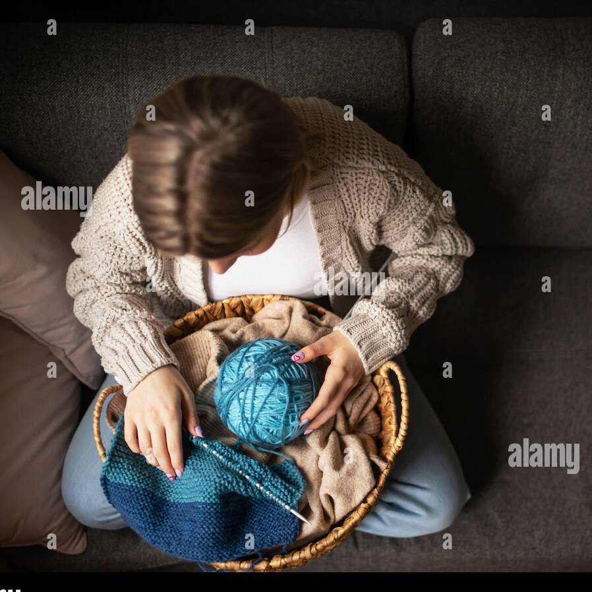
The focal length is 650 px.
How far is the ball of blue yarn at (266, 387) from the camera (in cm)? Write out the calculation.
Edge pixels: (266, 338), (266, 450)
True span ≈ 15.8 cm
Span in pixels = 450 - 338 = 112 px
Depth = focal length * true span / span in pixels = 650 * 15.8 / 112 = 91.7 cm
